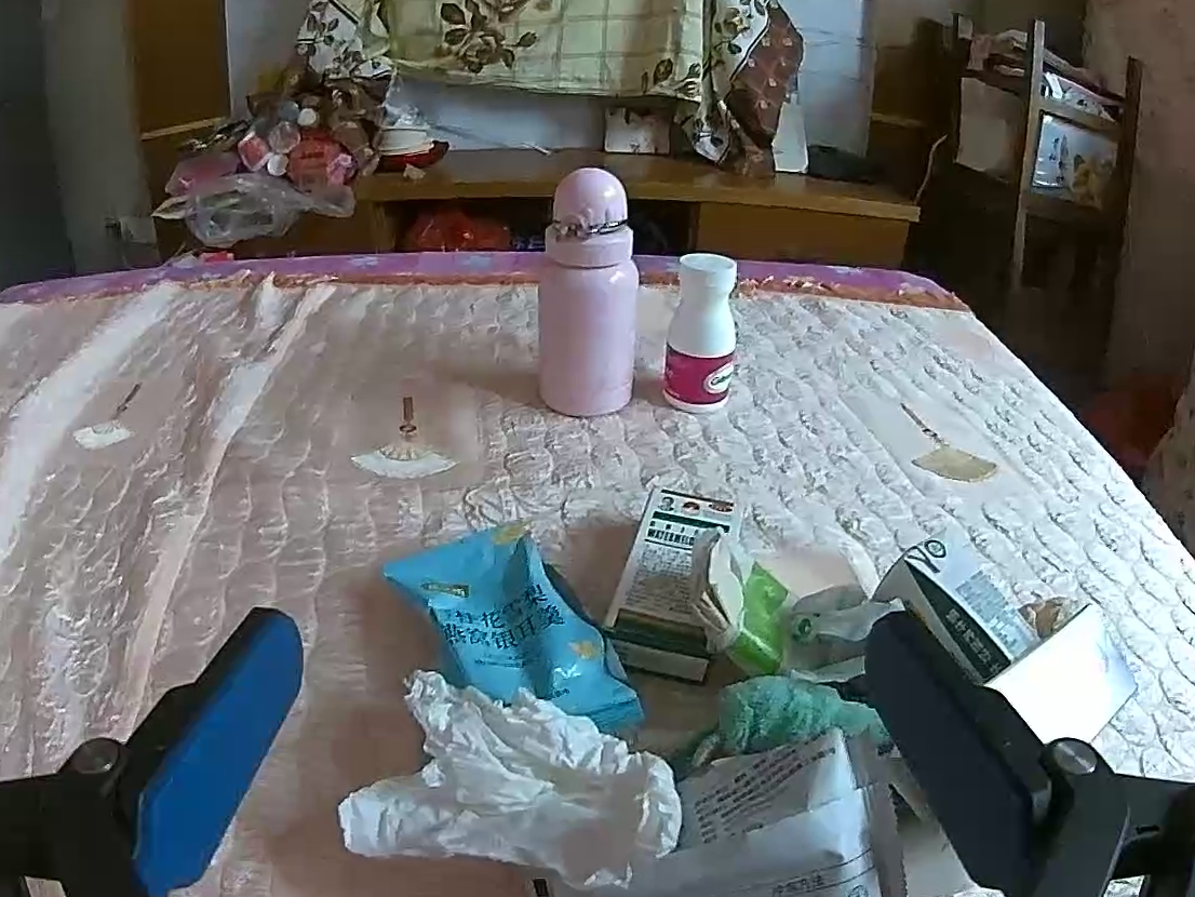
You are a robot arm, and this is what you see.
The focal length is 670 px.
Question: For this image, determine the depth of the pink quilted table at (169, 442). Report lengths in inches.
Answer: 17.0 inches.

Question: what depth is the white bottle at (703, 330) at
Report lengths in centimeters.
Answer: 44.9 centimeters.

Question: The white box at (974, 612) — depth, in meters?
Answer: 0.226 meters.

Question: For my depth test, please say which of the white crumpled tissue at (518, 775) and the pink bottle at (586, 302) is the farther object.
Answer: The pink bottle.

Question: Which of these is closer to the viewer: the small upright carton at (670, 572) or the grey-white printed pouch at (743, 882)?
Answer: The grey-white printed pouch.

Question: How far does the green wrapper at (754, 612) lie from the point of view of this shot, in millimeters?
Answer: 261 millimeters.

